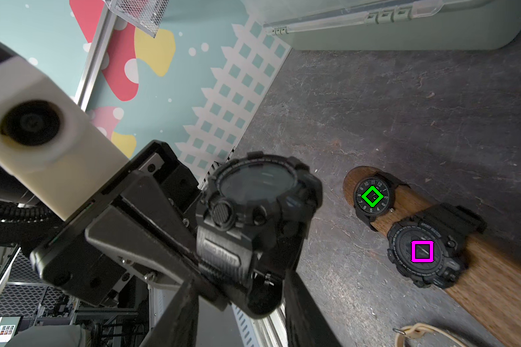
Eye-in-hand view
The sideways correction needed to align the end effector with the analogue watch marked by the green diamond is 14.4 cm right.
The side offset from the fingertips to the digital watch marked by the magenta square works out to 15.4 cm right.
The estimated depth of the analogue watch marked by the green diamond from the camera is 23.6 cm.
